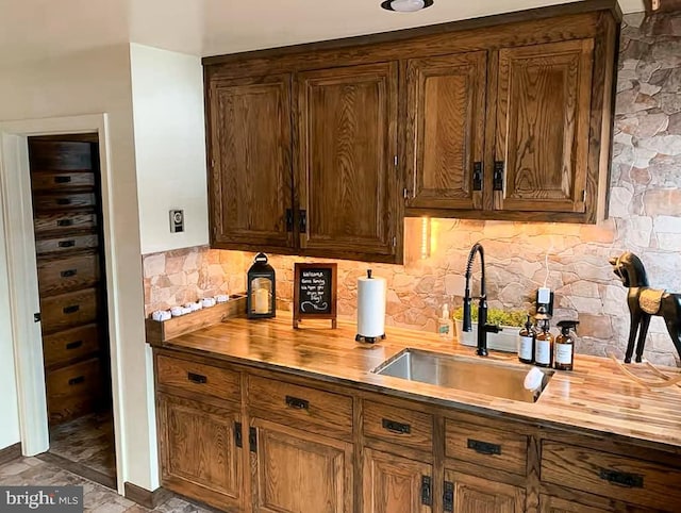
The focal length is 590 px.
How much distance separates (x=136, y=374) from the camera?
3020 millimetres

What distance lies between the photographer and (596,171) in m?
2.19

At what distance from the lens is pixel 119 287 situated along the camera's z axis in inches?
118

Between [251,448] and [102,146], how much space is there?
163cm

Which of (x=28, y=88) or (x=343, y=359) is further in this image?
(x=28, y=88)

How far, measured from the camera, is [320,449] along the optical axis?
252 cm

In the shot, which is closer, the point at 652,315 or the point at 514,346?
the point at 652,315

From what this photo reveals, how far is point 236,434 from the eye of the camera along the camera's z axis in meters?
2.77

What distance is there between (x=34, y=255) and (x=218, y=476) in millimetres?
1776

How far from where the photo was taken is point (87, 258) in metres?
4.11

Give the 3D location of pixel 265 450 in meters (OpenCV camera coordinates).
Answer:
(-0.34, 0.89, 2.69)

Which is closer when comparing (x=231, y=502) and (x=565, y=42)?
(x=565, y=42)

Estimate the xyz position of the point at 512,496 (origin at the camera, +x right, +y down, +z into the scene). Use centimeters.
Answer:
(61, 85, 209)

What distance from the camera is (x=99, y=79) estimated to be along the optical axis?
9.43 ft

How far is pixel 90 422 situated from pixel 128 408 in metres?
1.26

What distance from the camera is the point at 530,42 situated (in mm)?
2248

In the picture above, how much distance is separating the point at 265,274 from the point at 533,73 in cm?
170

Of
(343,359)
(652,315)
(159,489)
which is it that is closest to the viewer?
(652,315)

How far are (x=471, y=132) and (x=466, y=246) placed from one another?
63 centimetres

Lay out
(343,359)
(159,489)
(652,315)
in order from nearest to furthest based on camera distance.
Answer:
(652,315)
(343,359)
(159,489)

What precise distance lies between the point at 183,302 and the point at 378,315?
3.49 feet

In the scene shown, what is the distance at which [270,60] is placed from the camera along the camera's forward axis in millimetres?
2859

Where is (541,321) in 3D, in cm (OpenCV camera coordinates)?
(85, 28, 251)
